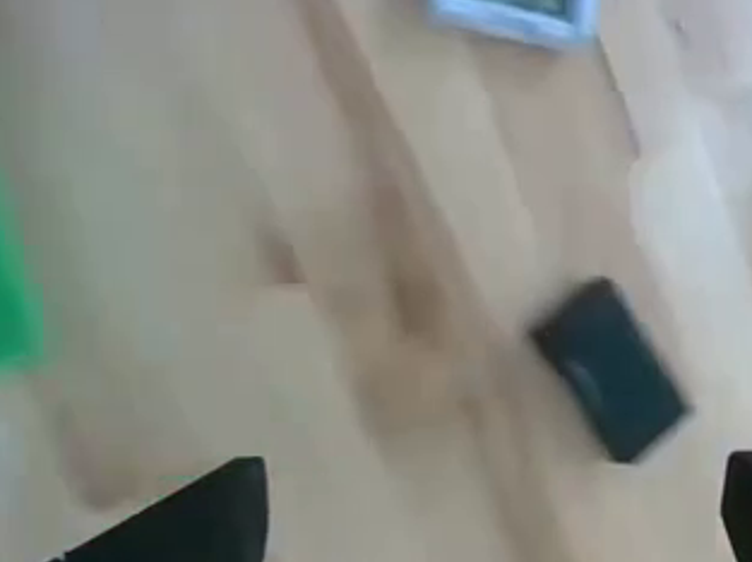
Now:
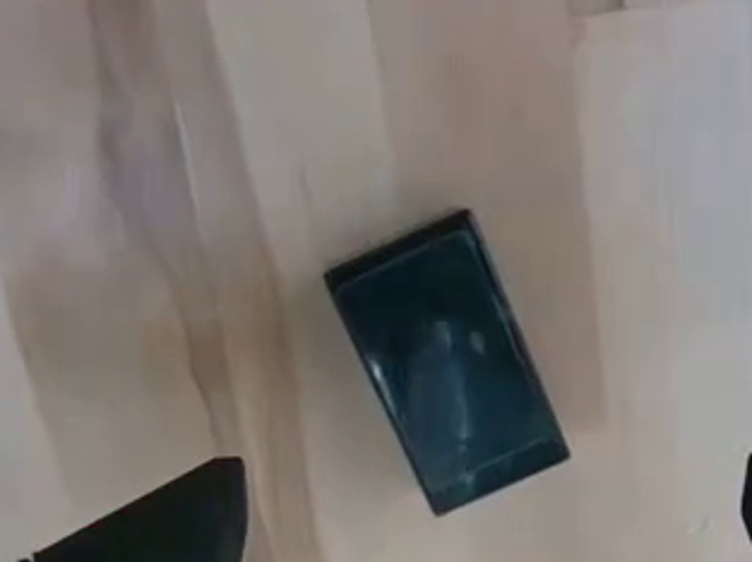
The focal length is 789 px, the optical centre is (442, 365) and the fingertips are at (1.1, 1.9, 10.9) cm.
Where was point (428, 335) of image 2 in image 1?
[601, 353]
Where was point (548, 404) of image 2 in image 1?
[674, 386]
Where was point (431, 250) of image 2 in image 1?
[596, 302]
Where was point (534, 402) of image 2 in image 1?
[667, 381]
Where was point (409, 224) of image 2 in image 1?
[570, 293]
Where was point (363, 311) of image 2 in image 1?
[564, 345]
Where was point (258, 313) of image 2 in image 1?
[494, 369]
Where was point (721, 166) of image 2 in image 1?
[714, 235]
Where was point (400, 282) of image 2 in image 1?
[581, 322]
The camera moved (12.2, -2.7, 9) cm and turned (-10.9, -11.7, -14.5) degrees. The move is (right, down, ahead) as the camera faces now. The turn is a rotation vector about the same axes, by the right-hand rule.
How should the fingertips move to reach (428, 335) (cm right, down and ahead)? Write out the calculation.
Same point in image 1: (601, 353)
Lens distortion: small
With the camera's turn undone = (601, 353) rotated by (10.9, 11.7, 14.5) degrees = (799, 262)
Parallax in x = 799 - 428 = 371 px
Pixels from centre = 799 - 442 = 357 px
Depth = (focal length · move right - pixels from centre · move ahead) / parallax = (789 · 12.2 - 357 · 9) / 371 = (9625.8 - 3213) / 371 = 6412.8 / 371 = 17.3 cm
Right of the camera = (x - centre x) · depth / focal length = (428 - 442) · 17.3 / 789 = -0.3 cm
Down from the camera = (y - centre y) · depth / focal length = (335 - 365) · 17.3 / 789 = -0.7 cm
Offset = (right, down, depth) - fingertips = (-0.3, -0.7, 17.3) - (1.1, 1.9, 10.9) = (-1.4, -2.6, 6.4) cm
Between the fingers? no
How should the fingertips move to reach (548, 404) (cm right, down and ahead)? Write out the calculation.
Same point in image 1: (674, 386)
Lens distortion: small
With the camera's turn undone = (674, 386) rotated by (10.9, 11.7, 14.5) degrees = (869, 316)
Parallax in x = 869 - 548 = 321 px
Pixels from centre = 869 - 442 = 427 px
Depth = (focal length · move right - pixels from centre · move ahead) / parallax = (789 · 12.2 - 427 · 9) / 321 = (9625.8 - 3843) / 321 = 5782.8 / 321 = 18.0 cm
Right of the camera = (x - centre x) · depth / focal length = (548 - 442) · 18.0 / 789 = 2.4 cm
Down from the camera = (y - centre y) · depth / focal length = (404 - 365) · 18.0 / 789 = 0.9 cm
Offset = (right, down, depth) - fingertips = (2.4, 0.9, 18.0) - (1.1, 1.9, 10.9) = (1.3, -1.0, 7.1) cm
Between the fingers? no
